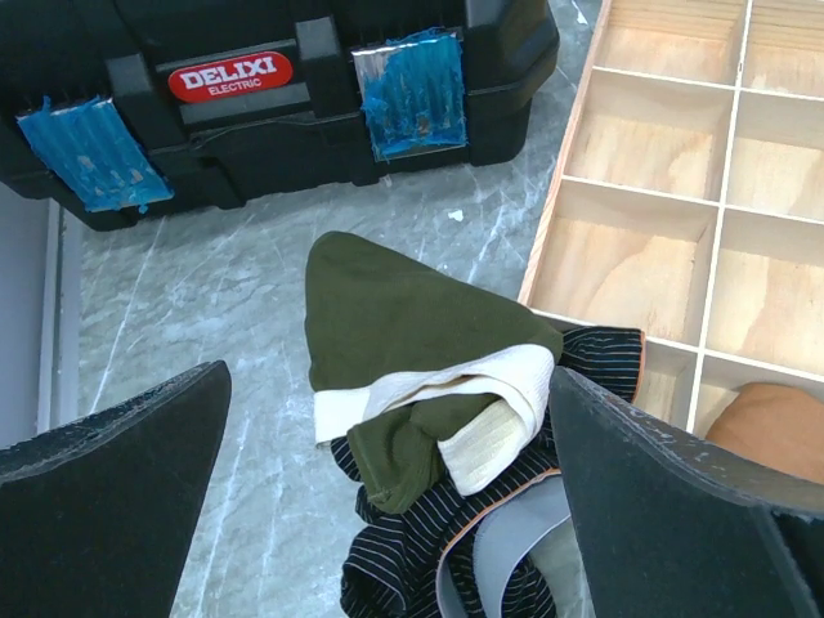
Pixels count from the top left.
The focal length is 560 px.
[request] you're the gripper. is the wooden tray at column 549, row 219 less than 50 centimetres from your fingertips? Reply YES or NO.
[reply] YES
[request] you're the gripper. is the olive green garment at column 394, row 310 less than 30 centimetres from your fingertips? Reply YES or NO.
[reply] YES
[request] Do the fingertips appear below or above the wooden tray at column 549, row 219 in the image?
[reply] below
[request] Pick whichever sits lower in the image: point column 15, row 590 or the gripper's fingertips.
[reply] point column 15, row 590
